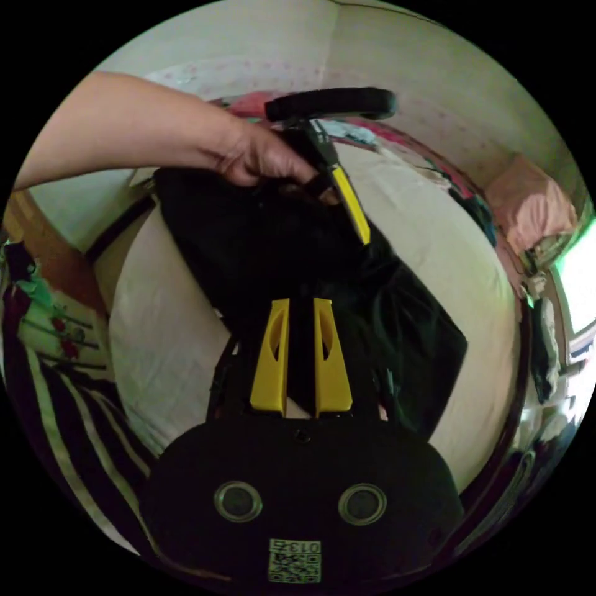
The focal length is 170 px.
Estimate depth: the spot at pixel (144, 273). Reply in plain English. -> 24 cm from the camera.
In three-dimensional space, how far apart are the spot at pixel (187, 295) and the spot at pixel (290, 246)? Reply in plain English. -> Roughly 18 cm.
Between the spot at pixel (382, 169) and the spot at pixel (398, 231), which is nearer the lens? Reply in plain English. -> The spot at pixel (398, 231).
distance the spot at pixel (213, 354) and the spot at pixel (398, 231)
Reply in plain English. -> Approximately 44 cm.
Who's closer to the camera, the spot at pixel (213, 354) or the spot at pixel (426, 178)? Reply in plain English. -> That would be the spot at pixel (213, 354).
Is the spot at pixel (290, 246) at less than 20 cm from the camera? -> No
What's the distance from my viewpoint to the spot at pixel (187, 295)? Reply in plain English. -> Roughly 24 cm from the viewpoint.
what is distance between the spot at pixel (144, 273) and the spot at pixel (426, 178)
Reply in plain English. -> My estimate is 104 cm.
